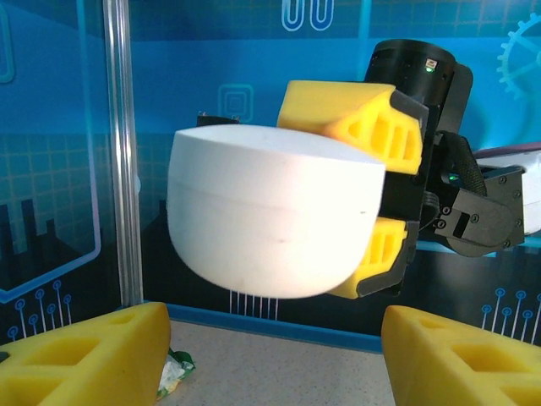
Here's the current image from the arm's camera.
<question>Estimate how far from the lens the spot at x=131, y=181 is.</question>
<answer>0.749 m</answer>
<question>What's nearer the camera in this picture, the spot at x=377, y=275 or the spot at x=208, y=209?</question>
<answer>the spot at x=208, y=209</answer>
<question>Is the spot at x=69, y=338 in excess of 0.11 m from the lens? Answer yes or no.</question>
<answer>no</answer>
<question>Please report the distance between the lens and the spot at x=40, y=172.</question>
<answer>0.560 m</answer>
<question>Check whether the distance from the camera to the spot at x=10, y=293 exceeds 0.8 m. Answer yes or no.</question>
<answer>no</answer>
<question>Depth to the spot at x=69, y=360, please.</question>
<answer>0.070 m</answer>
